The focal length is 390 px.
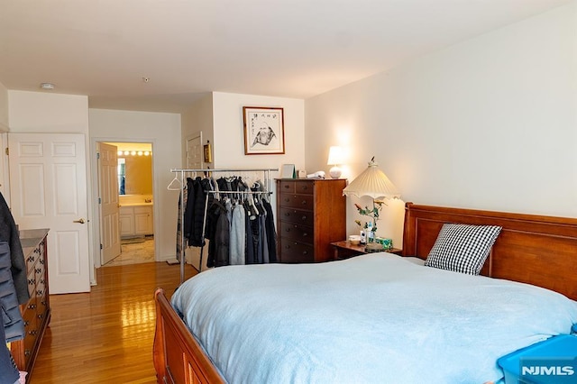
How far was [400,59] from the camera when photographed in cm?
357

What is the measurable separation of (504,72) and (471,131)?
48cm

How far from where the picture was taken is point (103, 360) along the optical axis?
3.11m

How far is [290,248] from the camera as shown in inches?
189

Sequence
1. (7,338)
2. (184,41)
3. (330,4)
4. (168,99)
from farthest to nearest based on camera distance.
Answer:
(168,99) → (184,41) → (330,4) → (7,338)

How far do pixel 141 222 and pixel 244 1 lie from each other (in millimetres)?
7756

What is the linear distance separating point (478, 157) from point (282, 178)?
2.49 meters

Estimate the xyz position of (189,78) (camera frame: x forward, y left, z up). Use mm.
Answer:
(4117, 1046, 1199)

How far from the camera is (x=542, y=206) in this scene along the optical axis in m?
2.59

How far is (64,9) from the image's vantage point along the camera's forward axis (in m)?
2.38

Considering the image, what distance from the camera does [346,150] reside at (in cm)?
456

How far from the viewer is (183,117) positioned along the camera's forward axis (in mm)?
6371

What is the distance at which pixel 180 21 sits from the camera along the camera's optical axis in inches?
102

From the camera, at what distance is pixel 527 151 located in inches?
105

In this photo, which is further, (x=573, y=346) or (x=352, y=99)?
(x=352, y=99)

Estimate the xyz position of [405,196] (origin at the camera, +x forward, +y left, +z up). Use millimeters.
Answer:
(3705, -1113, -47)

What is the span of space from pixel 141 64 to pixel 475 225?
314cm

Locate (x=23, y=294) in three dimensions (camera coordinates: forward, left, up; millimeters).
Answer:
(2158, 1470, -568)

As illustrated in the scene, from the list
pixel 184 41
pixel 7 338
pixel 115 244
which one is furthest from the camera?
pixel 115 244

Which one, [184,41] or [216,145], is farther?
[216,145]

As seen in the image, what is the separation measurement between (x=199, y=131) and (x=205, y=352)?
163 inches

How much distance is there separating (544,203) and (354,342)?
1.90 m

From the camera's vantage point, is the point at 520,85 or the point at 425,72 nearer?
the point at 520,85
